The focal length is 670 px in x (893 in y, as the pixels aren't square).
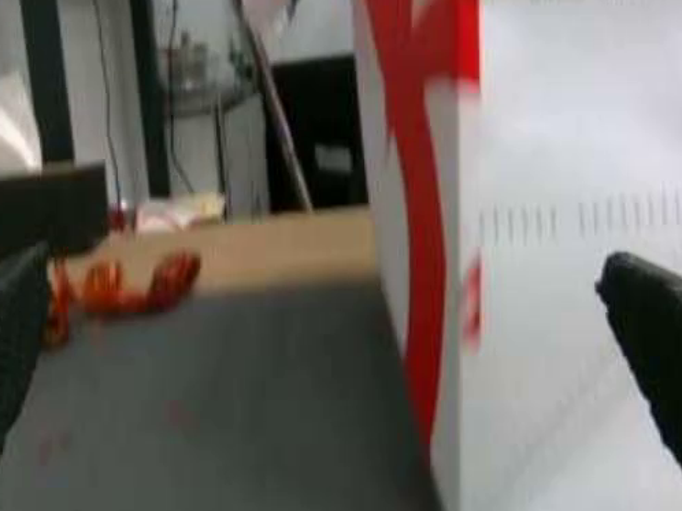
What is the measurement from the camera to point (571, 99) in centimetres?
21.7

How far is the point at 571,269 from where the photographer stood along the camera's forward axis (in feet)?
0.73

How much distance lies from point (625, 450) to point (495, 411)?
0.147 ft

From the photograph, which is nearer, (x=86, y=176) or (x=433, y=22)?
(x=433, y=22)

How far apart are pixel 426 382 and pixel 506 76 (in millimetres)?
102

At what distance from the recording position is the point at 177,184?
1822mm

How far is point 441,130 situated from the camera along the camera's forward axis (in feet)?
0.75

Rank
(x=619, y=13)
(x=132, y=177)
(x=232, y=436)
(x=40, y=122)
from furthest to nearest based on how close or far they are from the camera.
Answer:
1. (x=132, y=177)
2. (x=40, y=122)
3. (x=232, y=436)
4. (x=619, y=13)

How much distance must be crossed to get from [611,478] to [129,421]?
25.2cm

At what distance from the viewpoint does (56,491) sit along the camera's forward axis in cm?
31.2

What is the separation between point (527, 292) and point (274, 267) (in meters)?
0.41

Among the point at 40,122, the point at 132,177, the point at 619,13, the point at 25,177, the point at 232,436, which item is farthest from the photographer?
the point at 132,177

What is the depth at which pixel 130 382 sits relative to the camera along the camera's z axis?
0.42 metres

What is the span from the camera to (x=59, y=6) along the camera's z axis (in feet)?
3.12

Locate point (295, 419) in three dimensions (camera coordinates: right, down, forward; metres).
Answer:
(-0.026, 0.066, 0.356)

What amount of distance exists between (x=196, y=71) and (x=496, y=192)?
1.86 metres

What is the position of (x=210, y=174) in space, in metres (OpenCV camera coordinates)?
(-0.381, -0.175, 1.888)

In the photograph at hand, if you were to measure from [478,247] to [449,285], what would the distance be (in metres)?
0.02

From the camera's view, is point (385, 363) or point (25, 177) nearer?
point (385, 363)

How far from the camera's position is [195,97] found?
72.03 inches

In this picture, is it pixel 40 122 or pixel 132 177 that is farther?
pixel 132 177

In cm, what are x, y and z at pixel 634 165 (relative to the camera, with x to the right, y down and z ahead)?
(9.2, -2.2, 22.2)

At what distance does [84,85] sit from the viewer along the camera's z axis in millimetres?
1061
